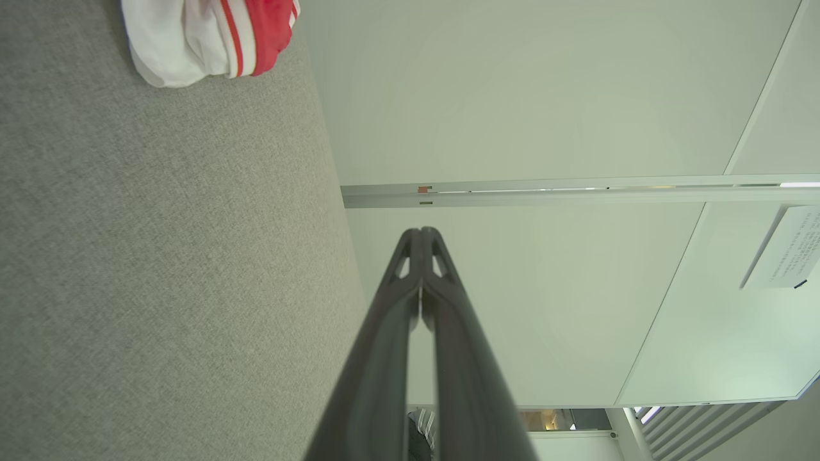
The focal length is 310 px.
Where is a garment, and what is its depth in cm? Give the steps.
Location: (197, 39)
Edge pixels: (129, 43), (287, 43)
Size in pixels = 287 − 129 = 158 px
Actual size ≈ 8.8 cm
Depth = focal length × actual size ÷ size in pixels = 310 × 8.8 ÷ 158 = 17.3 cm
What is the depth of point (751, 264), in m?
0.812
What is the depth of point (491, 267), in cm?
92.5
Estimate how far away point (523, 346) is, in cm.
108.6
